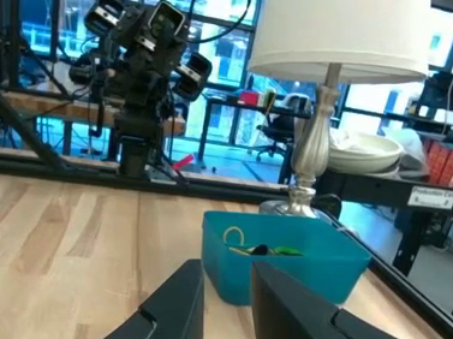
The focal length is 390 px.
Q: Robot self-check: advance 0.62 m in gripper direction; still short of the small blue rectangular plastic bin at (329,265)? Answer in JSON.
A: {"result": false}
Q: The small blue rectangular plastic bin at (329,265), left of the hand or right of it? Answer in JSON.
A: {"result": "right"}
